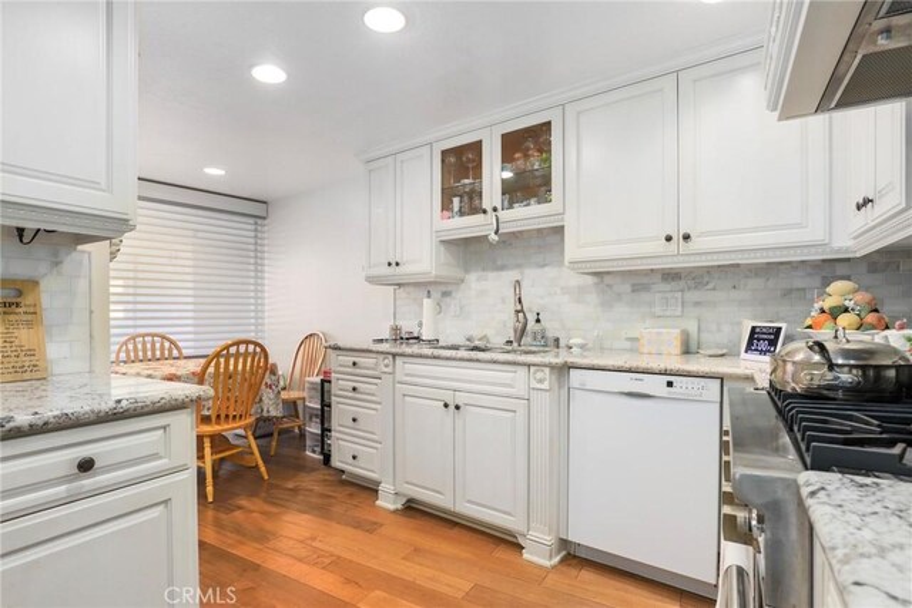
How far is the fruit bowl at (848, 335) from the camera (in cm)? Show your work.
Edge pixels: (795, 334), (880, 336)
Physical span ≈ 27.8 cm
Span in the image = sqrt((880 - 795)^2 + (336 - 334)^2) = 85 px
Focal length ≈ 460 px
Depth = focal length * physical span / span in the image = 460 * 27.8 / 85 = 150.4 cm
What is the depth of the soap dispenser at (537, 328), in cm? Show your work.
Edge pixels: (535, 311), (541, 346)
Physical span ≈ 20.8 cm
Span in the image = sqrt((541 - 535)^2 + (346 - 311)^2) = 36 px
Depth = focal length * physical span / span in the image = 460 * 20.8 / 36 = 265.8 cm
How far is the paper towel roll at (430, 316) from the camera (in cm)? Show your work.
Edge pixels: (430, 297), (428, 340)
Physical span ≈ 29.2 cm
Span in the image = sqrt((430 - 428)^2 + (340 - 297)^2) = 43 px
Depth = focal length * physical span / span in the image = 460 * 29.2 / 43 = 312.4 cm
